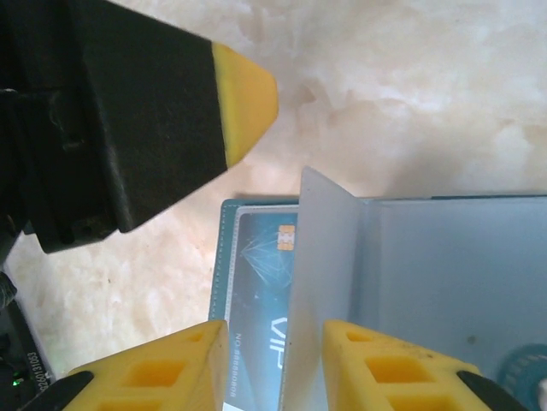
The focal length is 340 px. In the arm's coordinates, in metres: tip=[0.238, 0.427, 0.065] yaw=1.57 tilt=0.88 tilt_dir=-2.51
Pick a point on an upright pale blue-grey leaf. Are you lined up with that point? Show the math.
Upright pale blue-grey leaf: pixel (329, 257)
Where the gripper would land if lowered straight down: (287, 333)
Gap right in the picture ≈ 0.008 m
Gap up in the picture ≈ 0.022 m
Picture right, in the arm's axes = (cos(yaw), sin(yaw)) = (cos(1.57), sin(1.57)) = (0.001, 1.000)
Picture up, in the arm's axes = (-sin(yaw), cos(yaw)) = (-1.000, 0.001)
Move = gap right · picture right + gap up · picture up = 0.008 · (0.001, 1.000) + 0.022 · (-1.000, 0.001) = (-0.022, 0.008) m
New position = tip + move = (0.238, 0.427) + (-0.022, 0.008) = (0.216, 0.435) m
Length of the move = √((-0.022)² + 0.008²) = 0.023 m
Lined up (within 0.02 m)? 0.023 ≥ 0.02, so no
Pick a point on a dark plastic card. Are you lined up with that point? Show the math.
Dark plastic card: pixel (261, 282)
Where the gripper would land if lowered straight down: (287, 333)
Gap right in the picture ≈ -0.037 m
Gap up in the picture ≈ 0.015 m
Picture right, in the arm's axes = (cos(yaw), sin(yaw)) = (cos(1.57), sin(1.57)) = (0.001, 1.000)
Picture up, in the arm's axes = (-sin(yaw), cos(yaw)) = (-1.000, 0.001)
Move = gap right · picture right + gap up · picture up = -0.037 · (0.001, 1.000) + 0.015 · (-1.000, 0.001) = (-0.015, -0.037) m
New position = tip + move = (0.238, 0.427) + (-0.015, -0.037) = (0.223, 0.390) m
Length of the move = √((-0.015)² + (-0.037)²) = 0.040 m
Lined up (within 0.02 m)? 0.040 ≥ 0.02, so no
